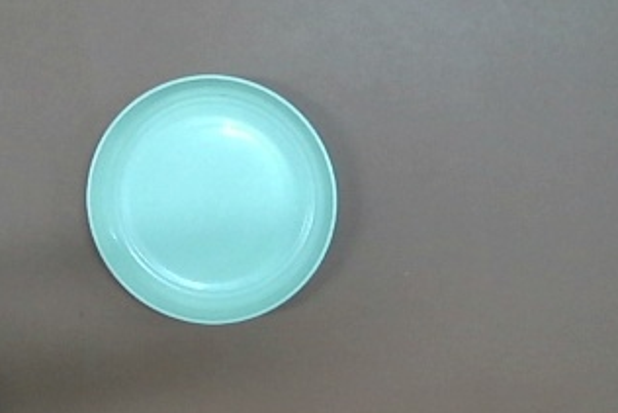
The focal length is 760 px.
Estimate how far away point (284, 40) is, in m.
0.599
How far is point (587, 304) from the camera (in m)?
0.635
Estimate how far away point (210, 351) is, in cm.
64.7
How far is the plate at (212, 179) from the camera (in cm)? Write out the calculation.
True span ≈ 20.0 cm
Edge pixels: (123, 111), (300, 288)
Span in pixels = √((300 − 123)² + (288 − 111)²) = 250 px
Distance = focal length × true span ÷ span in pixels = 760 × 20.0 ÷ 250 = 60.8 cm
